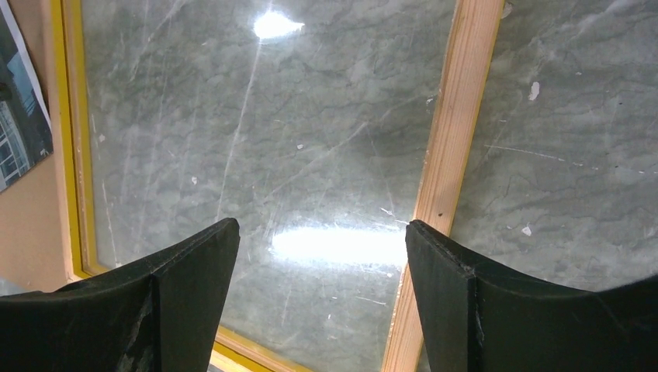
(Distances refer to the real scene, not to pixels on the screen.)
distance from the spot at column 281, row 158 to the spot at column 41, row 249 is roughly 0.343 metres
Between the spot at column 169, row 349 and the spot at column 252, row 175, the one that lies farther from the camera is the spot at column 252, row 175.
The spot at column 41, row 249 is more remote from the camera than the spot at column 379, row 136 by 0.183 metres.
